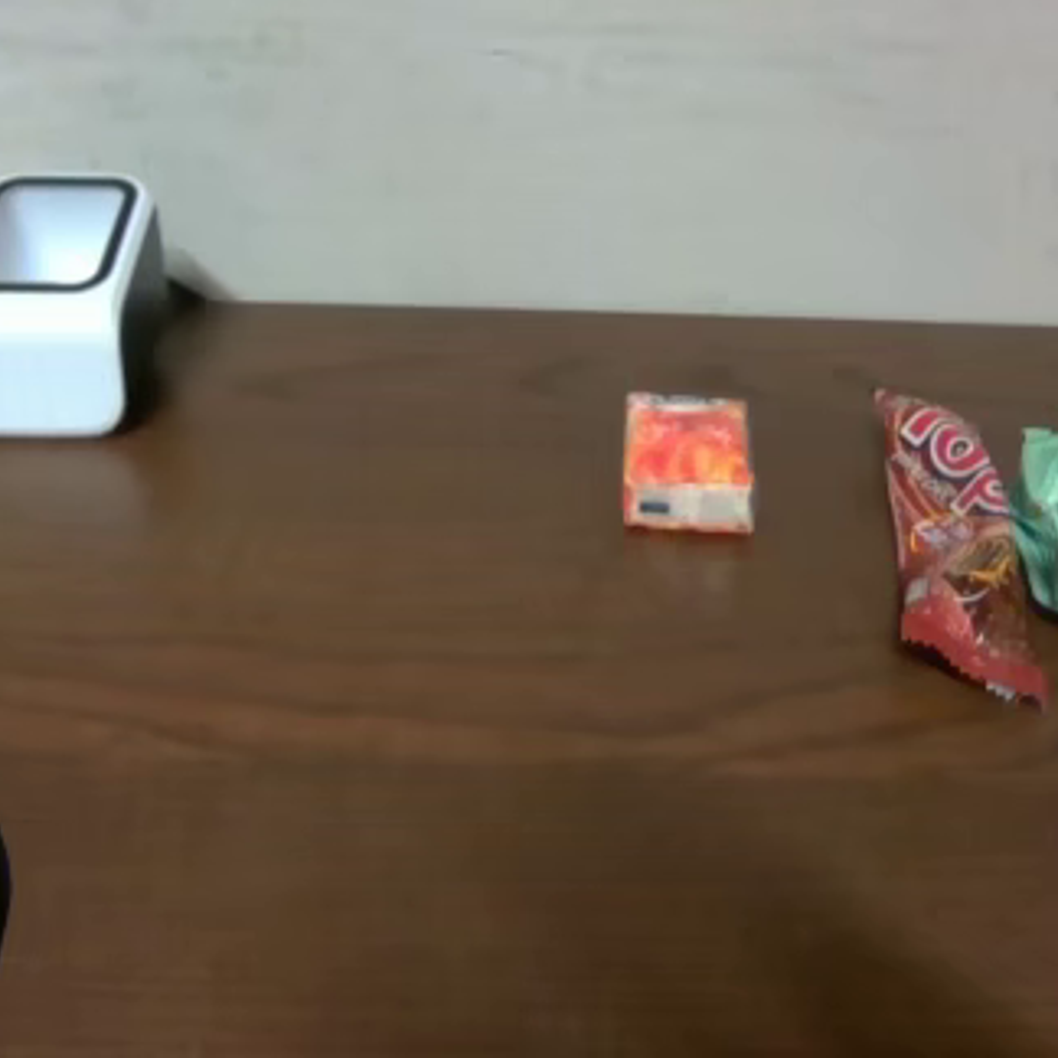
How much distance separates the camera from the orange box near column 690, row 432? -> 44.2 cm
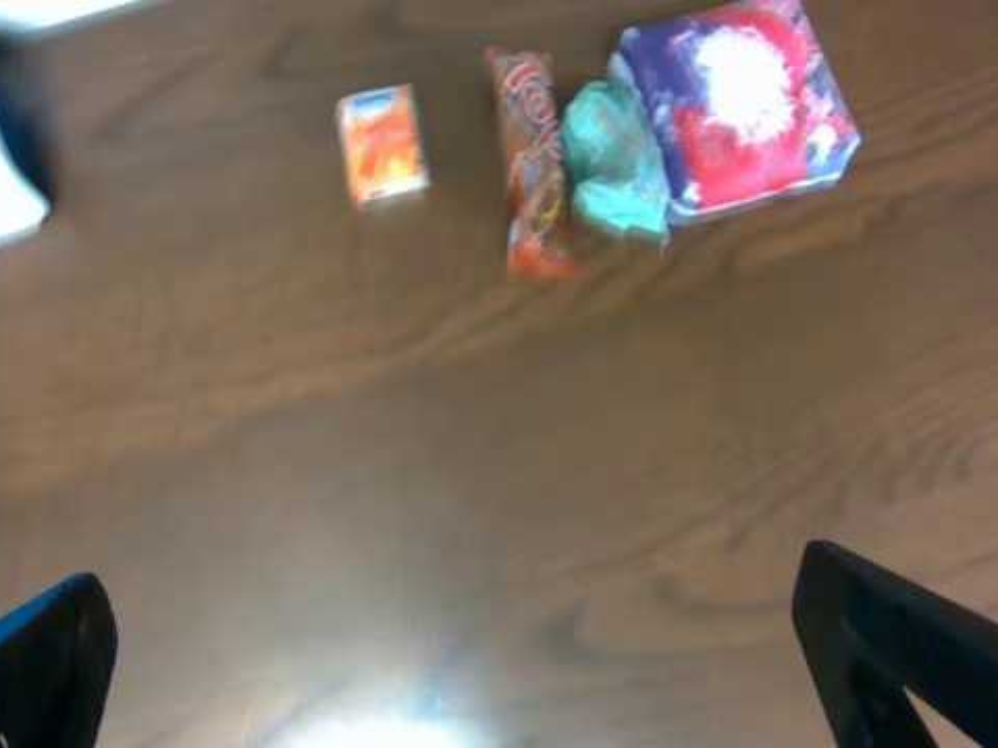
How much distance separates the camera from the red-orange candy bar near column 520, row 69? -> 47.9 cm
